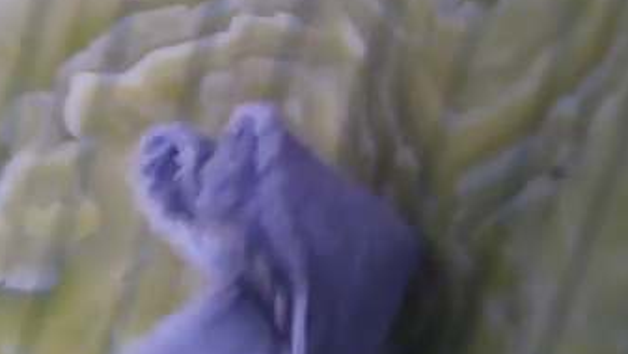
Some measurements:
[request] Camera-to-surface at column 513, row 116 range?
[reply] 39.7 cm.
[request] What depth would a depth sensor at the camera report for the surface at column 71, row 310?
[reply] 41.5 cm.
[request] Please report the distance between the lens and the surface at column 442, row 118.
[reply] 39.8 cm.
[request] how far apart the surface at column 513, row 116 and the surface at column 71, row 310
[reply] 23.4 cm.
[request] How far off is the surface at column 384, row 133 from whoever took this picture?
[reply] 40.0 cm.
